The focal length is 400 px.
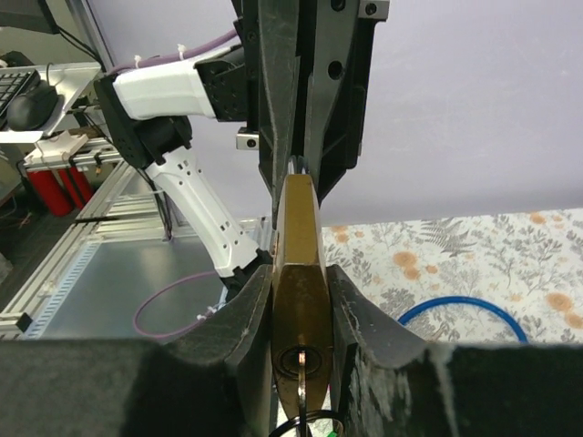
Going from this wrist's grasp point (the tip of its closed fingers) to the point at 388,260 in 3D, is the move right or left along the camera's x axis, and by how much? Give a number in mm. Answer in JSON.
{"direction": "right", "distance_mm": 187}

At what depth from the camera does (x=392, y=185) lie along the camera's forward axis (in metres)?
0.867

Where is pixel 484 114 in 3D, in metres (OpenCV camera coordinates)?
(0.375, -0.203, 0.753)

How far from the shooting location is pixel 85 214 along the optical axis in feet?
3.512

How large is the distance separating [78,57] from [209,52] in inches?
18.84

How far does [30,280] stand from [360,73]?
3.039ft

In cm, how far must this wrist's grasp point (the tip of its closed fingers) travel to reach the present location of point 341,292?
4.1

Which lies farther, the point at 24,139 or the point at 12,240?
the point at 12,240

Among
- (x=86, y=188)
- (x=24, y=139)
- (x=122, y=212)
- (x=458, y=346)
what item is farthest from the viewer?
(x=86, y=188)

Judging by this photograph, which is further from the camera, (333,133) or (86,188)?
(86,188)

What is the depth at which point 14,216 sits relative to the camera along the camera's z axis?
268.8cm

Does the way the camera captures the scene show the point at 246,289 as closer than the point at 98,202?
Yes

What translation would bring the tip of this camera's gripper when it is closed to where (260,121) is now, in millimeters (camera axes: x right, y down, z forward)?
(-22, -76, 81)

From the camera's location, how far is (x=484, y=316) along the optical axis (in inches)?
24.99

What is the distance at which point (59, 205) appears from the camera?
2628mm

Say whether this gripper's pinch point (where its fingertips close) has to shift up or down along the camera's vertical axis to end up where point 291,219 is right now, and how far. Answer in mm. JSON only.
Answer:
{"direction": "up", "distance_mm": 20}

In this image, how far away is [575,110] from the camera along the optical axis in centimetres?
73.4

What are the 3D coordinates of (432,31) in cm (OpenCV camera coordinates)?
(24.3, -32.2, 67.0)

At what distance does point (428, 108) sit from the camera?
0.754 m

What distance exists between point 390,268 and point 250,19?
61.4 cm

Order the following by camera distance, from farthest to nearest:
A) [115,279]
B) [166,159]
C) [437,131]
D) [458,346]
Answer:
[115,279], [437,131], [166,159], [458,346]

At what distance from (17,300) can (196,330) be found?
3.070 ft

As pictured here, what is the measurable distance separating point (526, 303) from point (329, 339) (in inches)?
26.43

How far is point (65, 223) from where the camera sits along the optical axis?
103.50 inches

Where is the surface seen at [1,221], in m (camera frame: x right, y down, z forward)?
(-1.885, 0.021, 2.599)

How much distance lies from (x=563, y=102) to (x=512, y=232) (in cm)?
26.4

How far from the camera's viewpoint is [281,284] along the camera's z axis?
0.100 m
